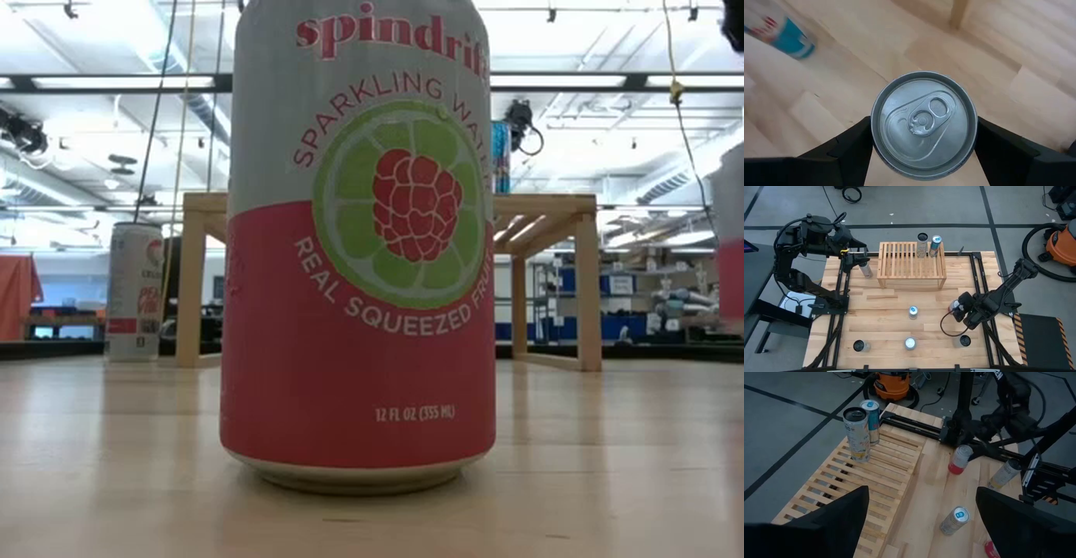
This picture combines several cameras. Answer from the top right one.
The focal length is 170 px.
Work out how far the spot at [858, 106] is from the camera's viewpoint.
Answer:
9.7 inches
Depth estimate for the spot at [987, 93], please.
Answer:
9.1 inches
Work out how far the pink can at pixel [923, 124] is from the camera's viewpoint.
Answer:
3.6 inches
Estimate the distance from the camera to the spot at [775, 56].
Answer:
11.0 inches
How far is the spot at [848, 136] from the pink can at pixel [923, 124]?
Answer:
1.5 inches
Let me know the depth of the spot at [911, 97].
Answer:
3.8 inches
